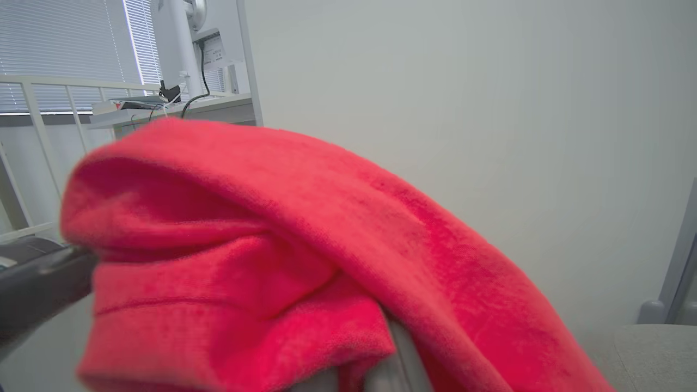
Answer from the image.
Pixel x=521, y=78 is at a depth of 49 centimeters.
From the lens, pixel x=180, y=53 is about 85 centimeters away.
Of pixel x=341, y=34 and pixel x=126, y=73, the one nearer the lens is pixel x=341, y=34.
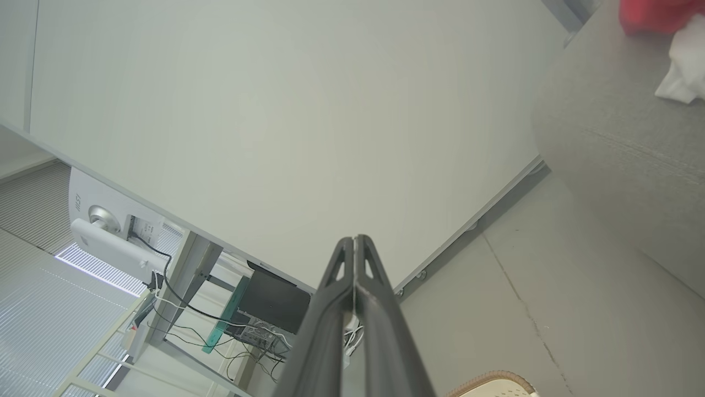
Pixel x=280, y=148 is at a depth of 66 centimeters.
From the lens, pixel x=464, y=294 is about 72 centimeters away.
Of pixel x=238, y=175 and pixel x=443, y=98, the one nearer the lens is pixel x=443, y=98.
